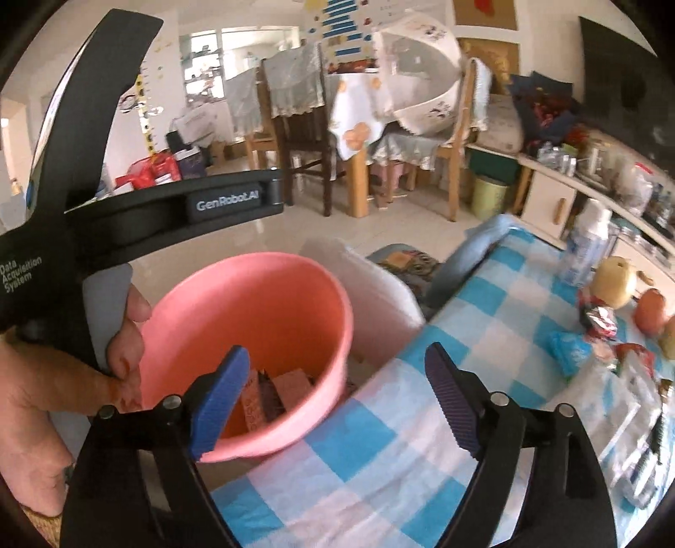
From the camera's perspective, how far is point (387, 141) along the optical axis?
123.9 centimetres

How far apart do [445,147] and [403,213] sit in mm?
454

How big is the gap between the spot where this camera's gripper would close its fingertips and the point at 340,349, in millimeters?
48

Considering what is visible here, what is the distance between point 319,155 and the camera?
125.0cm

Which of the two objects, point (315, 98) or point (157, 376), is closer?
point (157, 376)

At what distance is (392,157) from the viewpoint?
128.8cm

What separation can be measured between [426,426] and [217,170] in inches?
125.76

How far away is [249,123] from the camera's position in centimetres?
127.8

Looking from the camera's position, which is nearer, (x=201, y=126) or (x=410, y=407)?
(x=410, y=407)

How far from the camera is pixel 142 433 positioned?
5.2 cm

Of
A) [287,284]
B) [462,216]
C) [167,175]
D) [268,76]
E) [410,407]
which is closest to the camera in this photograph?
[410,407]

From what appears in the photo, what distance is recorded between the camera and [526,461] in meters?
0.13

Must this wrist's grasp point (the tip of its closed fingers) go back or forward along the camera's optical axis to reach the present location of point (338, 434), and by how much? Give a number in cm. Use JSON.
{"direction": "forward", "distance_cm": 4.8}

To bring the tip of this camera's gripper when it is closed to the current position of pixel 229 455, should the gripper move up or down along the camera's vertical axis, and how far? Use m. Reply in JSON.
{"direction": "down", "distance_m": 0.072}

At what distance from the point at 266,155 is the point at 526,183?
1.82m

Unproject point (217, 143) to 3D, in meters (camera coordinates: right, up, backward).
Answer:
(-1.526, 1.693, -2.662)

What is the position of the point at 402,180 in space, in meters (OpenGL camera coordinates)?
(0.438, 0.694, -1.693)

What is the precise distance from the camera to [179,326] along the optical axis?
248 mm

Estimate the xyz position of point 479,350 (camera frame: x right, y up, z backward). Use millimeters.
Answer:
(140, -71, -225)

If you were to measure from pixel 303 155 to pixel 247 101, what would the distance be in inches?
19.65

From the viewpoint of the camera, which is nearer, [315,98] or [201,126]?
[315,98]

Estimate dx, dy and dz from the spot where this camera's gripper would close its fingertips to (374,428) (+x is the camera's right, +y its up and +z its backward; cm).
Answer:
(2.6, -8.1, -5.0)

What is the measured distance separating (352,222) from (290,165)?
0.53 m

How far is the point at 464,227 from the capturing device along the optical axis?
1276mm

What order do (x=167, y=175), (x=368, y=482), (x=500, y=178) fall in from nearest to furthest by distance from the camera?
(x=368, y=482) < (x=500, y=178) < (x=167, y=175)

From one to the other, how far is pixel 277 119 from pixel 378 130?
576mm

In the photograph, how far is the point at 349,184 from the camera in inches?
51.10
